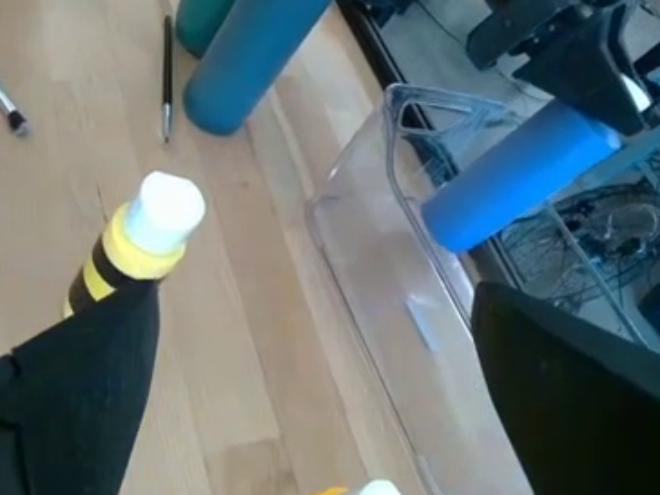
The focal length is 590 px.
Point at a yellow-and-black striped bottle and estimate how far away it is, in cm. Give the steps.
Location: (138, 249)
Endpoints: (103, 234), (167, 272)
Size in the image = √((167 − 103)² + (272 − 234)²) = 74 px
Actual size ≈ 3.0 cm
Depth = focal length × actual size / size in the image = 590 × 3.0 / 74 = 23.9 cm
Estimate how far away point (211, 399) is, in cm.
29.8
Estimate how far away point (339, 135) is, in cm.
50.4
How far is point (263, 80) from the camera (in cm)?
39.0
